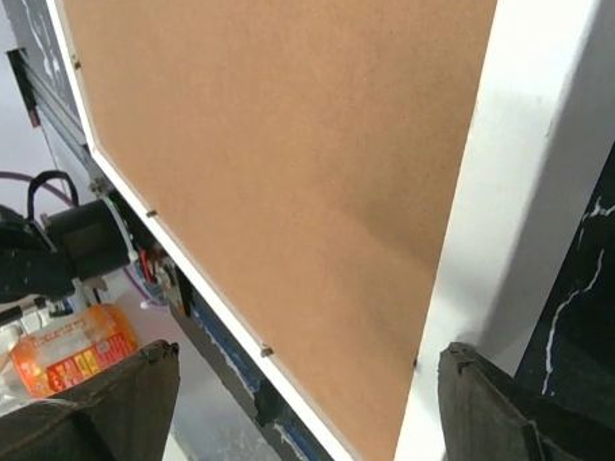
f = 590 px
fingers to the brown backing board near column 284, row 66 how far
(in m)
roughly 0.090 meters
